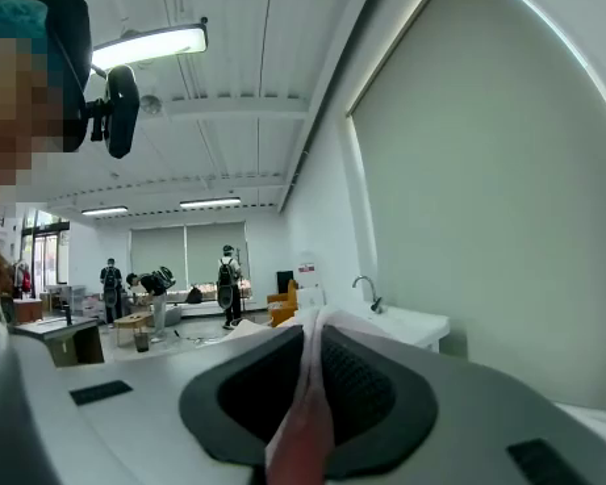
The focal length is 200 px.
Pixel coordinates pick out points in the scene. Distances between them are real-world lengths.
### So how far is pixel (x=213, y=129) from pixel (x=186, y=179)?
About 5.5 ft.

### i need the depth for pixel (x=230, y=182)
The depth is 11.9 ft.

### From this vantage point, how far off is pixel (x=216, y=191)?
Around 12.5 ft.

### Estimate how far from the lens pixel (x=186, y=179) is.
11.2 ft or so.

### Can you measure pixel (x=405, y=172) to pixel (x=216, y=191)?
The distance is about 12.0 ft.

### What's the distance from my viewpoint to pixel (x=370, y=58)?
Approximately 3.5 ft.

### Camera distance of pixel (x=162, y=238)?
I'd estimate 15.3 ft.

